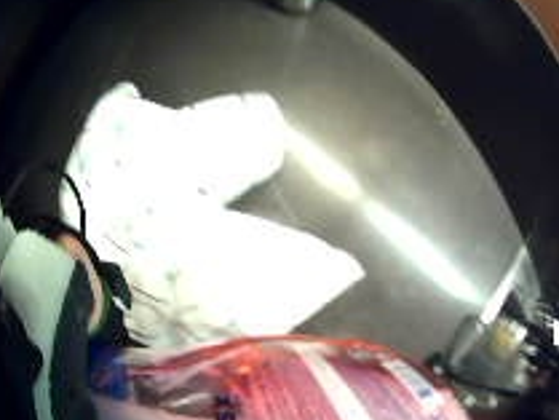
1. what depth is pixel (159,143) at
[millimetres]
238 mm
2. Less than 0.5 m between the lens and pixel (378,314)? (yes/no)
Yes
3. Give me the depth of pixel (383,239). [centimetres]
28.3 cm
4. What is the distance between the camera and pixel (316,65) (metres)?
0.274 m
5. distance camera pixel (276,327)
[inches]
10.8 in
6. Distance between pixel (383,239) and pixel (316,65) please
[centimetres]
27.3 cm
